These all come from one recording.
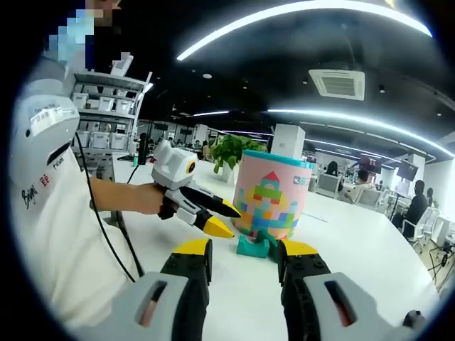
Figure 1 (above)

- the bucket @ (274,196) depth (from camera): 32.1 centimetres.
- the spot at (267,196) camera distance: 32.4 centimetres.
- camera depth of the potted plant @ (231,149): 80.4 centimetres.
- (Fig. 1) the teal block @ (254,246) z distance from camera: 27.2 centimetres.
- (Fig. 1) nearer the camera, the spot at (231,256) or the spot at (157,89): The spot at (231,256).
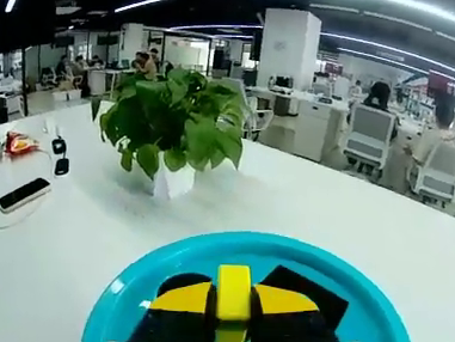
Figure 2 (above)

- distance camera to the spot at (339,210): 63.6 centimetres.
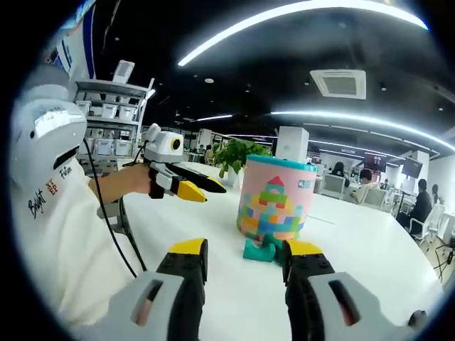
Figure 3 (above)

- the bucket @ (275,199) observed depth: 32.3 centimetres.
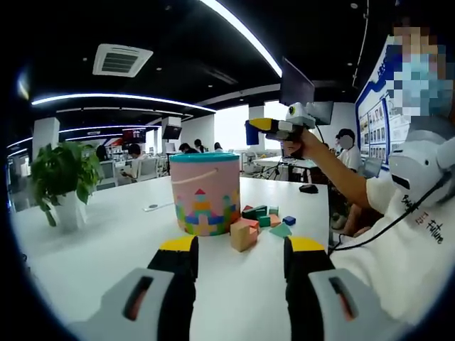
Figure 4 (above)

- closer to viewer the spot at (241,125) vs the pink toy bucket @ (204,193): The pink toy bucket @ (204,193).
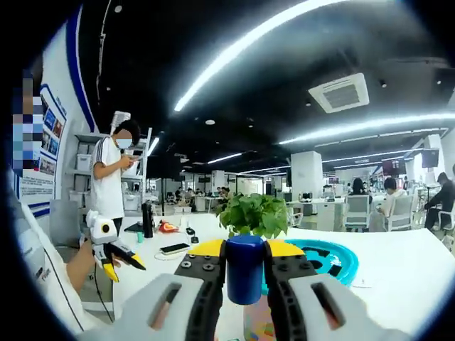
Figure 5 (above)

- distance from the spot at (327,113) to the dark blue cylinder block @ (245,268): 351.5 centimetres.
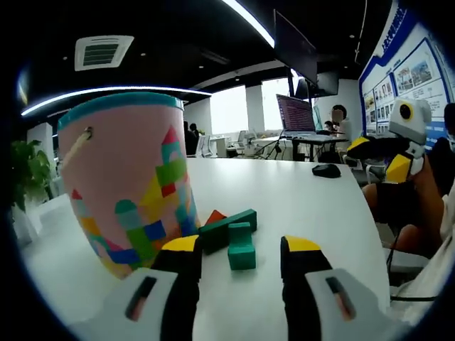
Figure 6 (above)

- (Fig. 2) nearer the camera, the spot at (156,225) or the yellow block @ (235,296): The yellow block @ (235,296).
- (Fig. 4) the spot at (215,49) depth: 207.7 centimetres.
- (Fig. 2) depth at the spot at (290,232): 53.7 centimetres.
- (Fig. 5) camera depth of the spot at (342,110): 246.2 centimetres.
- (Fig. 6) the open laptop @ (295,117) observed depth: 80.3 centimetres.
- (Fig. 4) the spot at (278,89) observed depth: 379.4 centimetres.
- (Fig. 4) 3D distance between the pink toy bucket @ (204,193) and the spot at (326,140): 455.9 centimetres.
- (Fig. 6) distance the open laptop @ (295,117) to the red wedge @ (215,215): 79.4 centimetres.
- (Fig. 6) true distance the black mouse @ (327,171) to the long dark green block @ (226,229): 37.3 centimetres.
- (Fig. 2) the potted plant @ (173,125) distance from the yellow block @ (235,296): 42.5 centimetres.
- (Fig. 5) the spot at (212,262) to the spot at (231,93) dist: 277.9 centimetres.
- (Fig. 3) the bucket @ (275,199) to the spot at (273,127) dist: 577.0 centimetres.
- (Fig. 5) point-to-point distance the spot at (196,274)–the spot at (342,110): 356.5 centimetres.
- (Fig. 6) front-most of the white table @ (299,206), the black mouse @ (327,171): The white table.
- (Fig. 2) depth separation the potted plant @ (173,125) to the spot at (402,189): 169.7 centimetres.
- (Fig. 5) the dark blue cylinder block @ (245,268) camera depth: 9.7 centimetres.
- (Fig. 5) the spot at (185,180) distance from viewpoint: 631.3 centimetres.
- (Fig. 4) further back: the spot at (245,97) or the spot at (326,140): The spot at (245,97).
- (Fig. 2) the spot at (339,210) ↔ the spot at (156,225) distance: 47.7 centimetres.
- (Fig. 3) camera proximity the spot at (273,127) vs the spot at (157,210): The spot at (157,210).
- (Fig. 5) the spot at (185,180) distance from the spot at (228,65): 543.2 centimetres.
